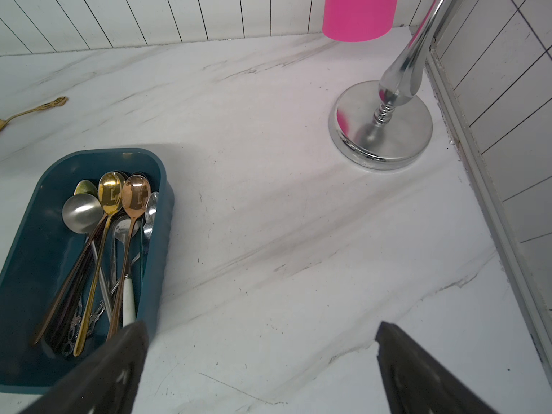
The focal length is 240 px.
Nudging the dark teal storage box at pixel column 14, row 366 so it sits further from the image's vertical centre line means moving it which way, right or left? Left
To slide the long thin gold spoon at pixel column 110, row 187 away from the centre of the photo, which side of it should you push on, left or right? Right
